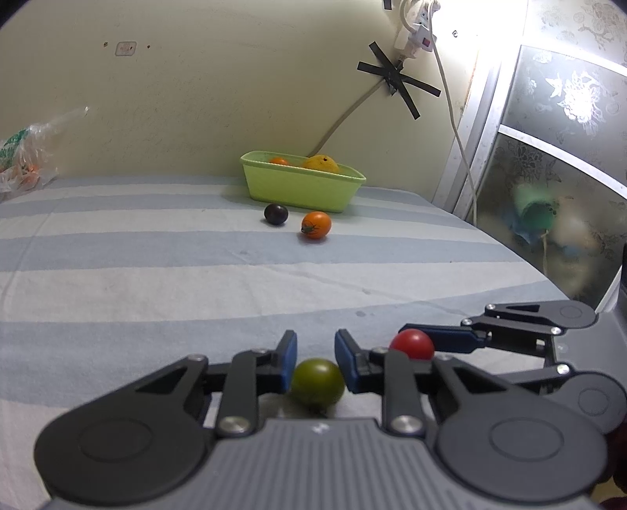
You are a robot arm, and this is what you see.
A grasp on the orange tomato at (316, 224) requires a jaw opening of about 3 cm.
Seen from the camera, the green tomato at (316, 379) lies at a depth of 13 cm.
